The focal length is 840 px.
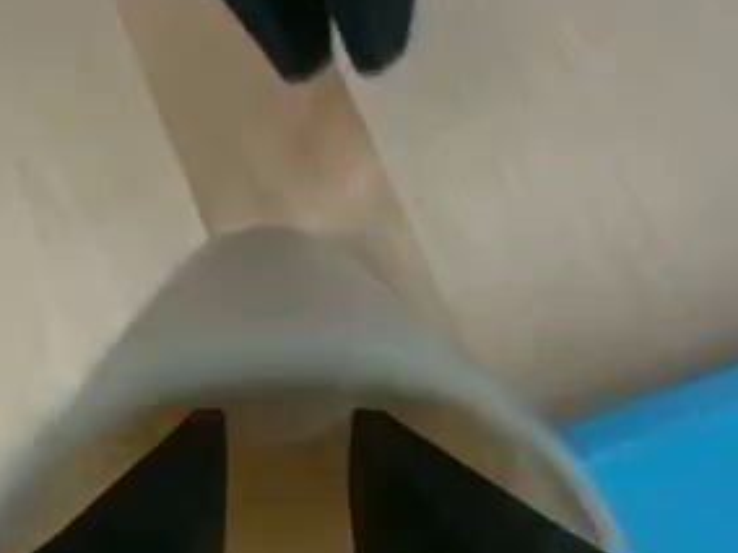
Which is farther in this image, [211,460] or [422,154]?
[422,154]

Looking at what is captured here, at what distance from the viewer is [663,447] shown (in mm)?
168

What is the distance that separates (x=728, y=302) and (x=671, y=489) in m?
0.041

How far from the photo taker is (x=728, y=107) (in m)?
0.195

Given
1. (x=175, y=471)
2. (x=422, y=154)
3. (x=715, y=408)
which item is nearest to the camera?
(x=175, y=471)

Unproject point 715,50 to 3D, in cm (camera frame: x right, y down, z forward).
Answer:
(7.2, -4.8, 19.8)

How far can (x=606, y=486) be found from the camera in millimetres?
174

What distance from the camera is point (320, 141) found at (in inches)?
8.46

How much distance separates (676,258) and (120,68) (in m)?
0.148

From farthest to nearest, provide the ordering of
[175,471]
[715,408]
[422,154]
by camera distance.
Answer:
[422,154]
[715,408]
[175,471]

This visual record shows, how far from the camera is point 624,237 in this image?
0.195 metres

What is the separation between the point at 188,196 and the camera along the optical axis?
22.1 centimetres

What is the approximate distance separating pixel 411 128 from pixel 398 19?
0.078 meters

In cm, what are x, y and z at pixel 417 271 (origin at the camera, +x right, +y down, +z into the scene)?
(1.0, -0.1, 20.4)

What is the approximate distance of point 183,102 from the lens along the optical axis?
0.224m

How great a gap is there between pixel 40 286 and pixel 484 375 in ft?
0.407

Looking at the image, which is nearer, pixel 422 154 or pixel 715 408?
pixel 715 408

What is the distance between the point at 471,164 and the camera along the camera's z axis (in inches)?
8.13

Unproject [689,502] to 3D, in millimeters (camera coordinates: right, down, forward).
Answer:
(61, 44, 176)

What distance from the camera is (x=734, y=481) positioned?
175 millimetres

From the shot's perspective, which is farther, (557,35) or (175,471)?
(557,35)

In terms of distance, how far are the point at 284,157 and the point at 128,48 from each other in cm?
5.7
